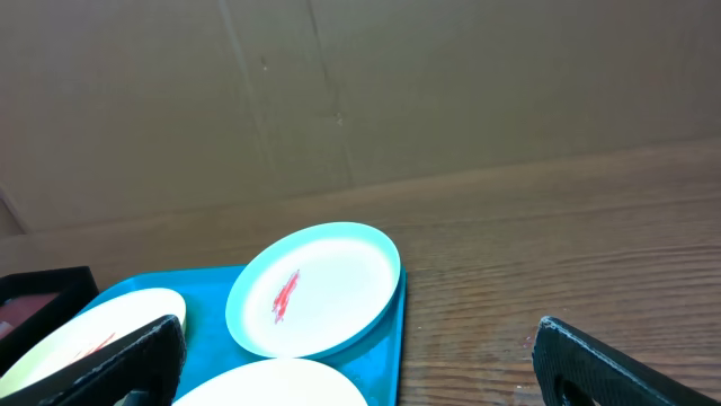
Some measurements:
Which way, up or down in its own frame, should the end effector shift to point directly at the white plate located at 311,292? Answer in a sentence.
For pointing at the white plate located at 311,292, the required vertical shift in the gripper's frame is down.
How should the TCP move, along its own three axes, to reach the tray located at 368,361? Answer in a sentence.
Relative to the jaws and in their own frame, the tray located at 368,361 is 0.9 cm right, 17.8 cm down and 15.1 cm forward.
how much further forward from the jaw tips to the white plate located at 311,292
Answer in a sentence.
The approach depth from the fingertips to the white plate located at 311,292 is about 24.4 cm.
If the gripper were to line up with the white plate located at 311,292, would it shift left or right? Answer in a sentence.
Measured against the claw, the white plate located at 311,292 lies left.
